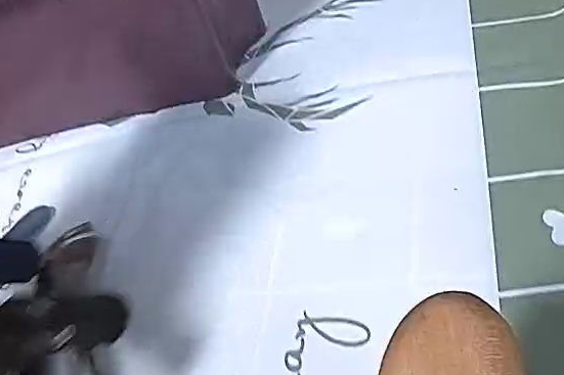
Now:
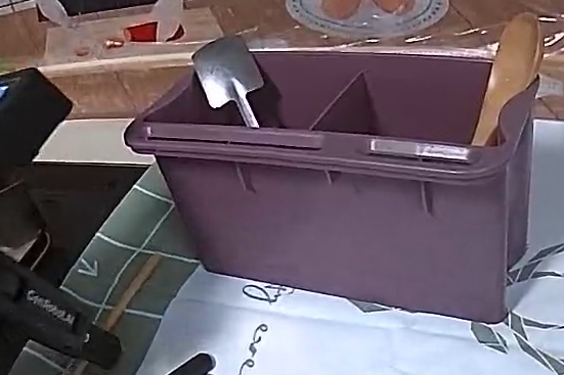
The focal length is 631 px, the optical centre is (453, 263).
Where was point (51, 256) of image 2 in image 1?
out of view
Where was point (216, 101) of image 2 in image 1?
out of view
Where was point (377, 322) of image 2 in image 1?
[121, 131]
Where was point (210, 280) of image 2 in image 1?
out of view
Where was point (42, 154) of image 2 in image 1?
out of view
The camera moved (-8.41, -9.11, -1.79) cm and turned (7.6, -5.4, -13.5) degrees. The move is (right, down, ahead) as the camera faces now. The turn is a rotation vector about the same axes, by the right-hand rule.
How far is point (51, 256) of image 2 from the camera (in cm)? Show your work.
In image 1: out of view, so can't triangulate
Estimated depth ~ 36.9 cm
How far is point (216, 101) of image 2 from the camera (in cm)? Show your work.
In image 1: out of view, so can't triangulate
Estimated depth ~ 32.0 cm
